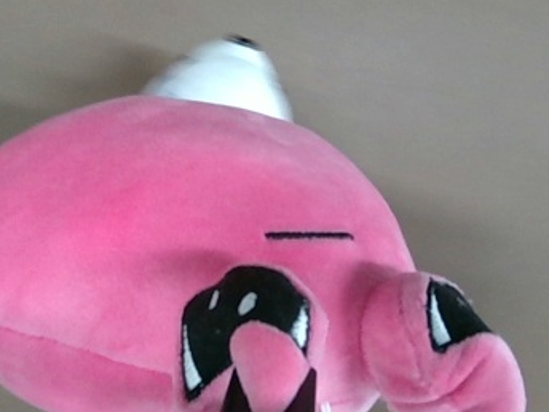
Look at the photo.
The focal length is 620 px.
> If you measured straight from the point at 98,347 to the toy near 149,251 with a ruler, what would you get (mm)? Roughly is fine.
31 mm
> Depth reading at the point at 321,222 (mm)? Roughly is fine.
201 mm
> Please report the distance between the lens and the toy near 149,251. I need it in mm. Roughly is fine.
191 mm
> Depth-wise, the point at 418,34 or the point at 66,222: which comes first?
The point at 66,222
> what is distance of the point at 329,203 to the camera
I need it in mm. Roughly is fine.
206 mm
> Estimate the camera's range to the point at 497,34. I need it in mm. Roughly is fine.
611 mm
